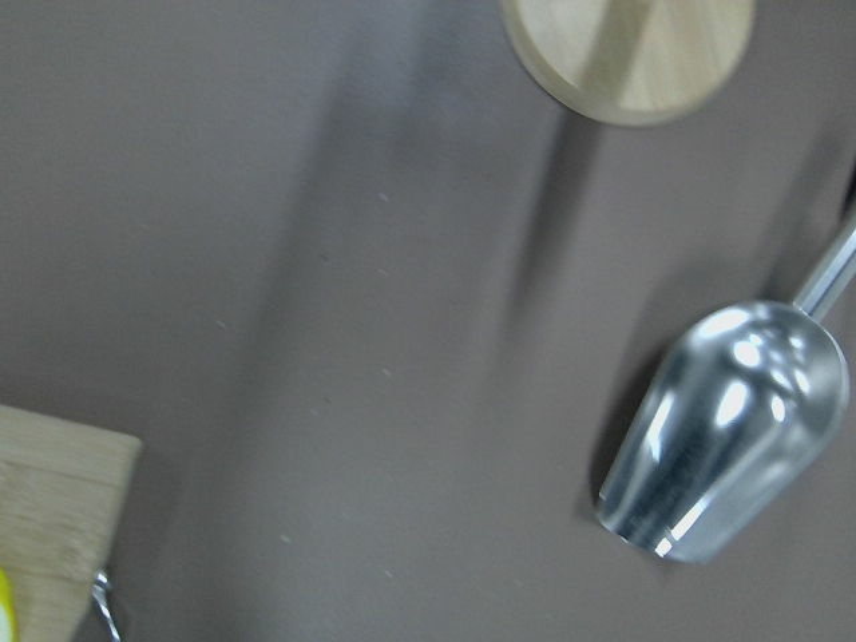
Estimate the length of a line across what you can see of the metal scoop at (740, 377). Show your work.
Physical span ≈ 9.7 cm
Opposite edges: (691, 328), (817, 454)
Apparent span = √((817 − 691)² + (454 − 328)²) = 178 px
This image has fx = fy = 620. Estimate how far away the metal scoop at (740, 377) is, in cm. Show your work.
Distance = focal length × physical span ÷ apparent span = 620 × 9.7 ÷ 178 = 33.8 cm
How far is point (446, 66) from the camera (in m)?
0.333
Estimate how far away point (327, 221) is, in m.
0.320
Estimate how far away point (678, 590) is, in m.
0.348
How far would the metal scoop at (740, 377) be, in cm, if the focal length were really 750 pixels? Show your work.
Distance = focal length × physical span ÷ apparent span = 750 × 9.7 ÷ 178 = 40.9 cm
